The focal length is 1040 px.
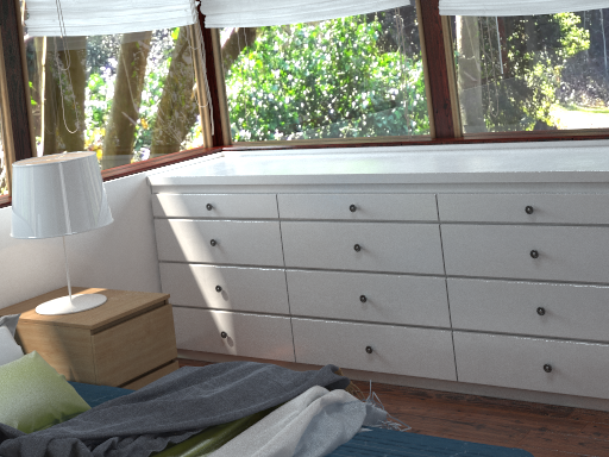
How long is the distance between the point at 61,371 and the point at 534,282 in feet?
5.90

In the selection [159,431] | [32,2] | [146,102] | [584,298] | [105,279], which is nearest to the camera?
[159,431]

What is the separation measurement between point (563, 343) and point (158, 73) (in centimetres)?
243

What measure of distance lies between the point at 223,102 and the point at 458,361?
204 centimetres

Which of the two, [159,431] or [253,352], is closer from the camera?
[159,431]

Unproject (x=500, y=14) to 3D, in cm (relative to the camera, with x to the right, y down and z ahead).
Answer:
(86, -92, 446)

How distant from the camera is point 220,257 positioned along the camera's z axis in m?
4.84

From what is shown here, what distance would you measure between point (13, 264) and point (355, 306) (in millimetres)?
1427

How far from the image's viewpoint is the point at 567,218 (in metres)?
3.85

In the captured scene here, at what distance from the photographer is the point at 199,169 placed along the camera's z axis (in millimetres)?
5041

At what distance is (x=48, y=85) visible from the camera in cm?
465

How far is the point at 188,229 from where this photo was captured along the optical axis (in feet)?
16.1

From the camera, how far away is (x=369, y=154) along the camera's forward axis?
4.90 m

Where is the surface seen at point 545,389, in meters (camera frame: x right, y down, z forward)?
(0.89, 0.58, 4.06)

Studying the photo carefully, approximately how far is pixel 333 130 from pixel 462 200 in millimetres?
1275

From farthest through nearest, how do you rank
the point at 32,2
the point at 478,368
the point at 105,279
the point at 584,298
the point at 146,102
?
the point at 146,102
the point at 105,279
the point at 32,2
the point at 478,368
the point at 584,298

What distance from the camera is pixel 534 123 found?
459cm

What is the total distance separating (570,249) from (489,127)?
1001 mm

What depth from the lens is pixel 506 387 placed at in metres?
4.19

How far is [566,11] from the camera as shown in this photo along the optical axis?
430 centimetres

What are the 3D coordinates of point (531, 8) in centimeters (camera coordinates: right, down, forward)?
(97, -93, 438)

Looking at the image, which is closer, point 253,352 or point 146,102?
point 253,352

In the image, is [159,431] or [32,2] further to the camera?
[32,2]
